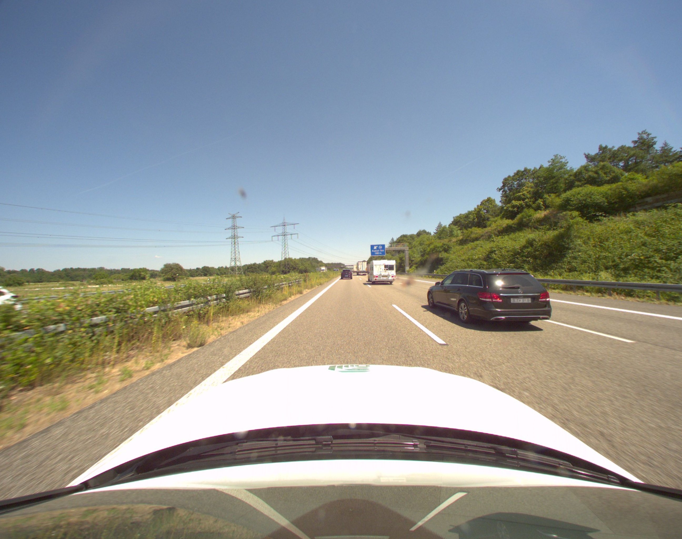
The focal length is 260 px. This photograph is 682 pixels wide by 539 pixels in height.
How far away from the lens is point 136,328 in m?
5.12

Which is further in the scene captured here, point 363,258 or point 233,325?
point 363,258

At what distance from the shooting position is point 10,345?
11.0ft

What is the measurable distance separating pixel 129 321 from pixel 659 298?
20.5m

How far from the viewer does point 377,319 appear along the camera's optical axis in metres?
7.72

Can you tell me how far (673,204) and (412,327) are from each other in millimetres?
22541

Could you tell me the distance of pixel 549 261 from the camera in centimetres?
2191

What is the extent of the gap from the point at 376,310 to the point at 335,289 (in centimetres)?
1117

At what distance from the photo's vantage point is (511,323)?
5177 mm

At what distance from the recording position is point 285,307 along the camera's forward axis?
1049 centimetres

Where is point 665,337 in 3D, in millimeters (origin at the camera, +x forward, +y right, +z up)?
(5291, 6624, -1425)

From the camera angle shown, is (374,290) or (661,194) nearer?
(374,290)

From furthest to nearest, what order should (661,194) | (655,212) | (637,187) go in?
(637,187) > (661,194) > (655,212)

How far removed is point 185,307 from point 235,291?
8.44ft

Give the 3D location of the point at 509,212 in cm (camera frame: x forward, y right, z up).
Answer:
(5588, 3575, 1203)

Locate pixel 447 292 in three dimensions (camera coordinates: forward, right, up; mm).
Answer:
(8315, 3320, -773)

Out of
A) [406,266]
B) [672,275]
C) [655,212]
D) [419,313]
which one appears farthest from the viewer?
[406,266]

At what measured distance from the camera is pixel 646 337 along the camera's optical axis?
536 cm

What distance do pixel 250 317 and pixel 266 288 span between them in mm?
5332

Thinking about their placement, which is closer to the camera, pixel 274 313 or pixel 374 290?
pixel 274 313

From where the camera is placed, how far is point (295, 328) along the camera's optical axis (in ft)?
22.1

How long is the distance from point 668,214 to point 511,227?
20.6 m

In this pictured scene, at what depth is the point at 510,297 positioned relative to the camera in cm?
522
